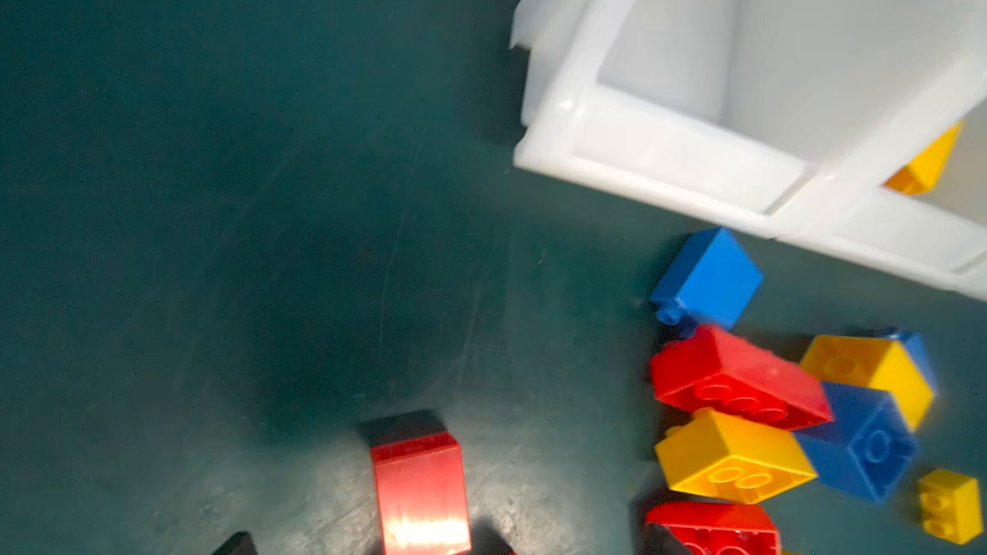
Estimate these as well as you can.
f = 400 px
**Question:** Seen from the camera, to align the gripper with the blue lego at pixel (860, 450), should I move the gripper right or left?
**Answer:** right

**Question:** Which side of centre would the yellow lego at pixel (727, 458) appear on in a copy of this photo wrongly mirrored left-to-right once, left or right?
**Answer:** left

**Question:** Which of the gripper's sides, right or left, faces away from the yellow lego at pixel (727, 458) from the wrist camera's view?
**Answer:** left

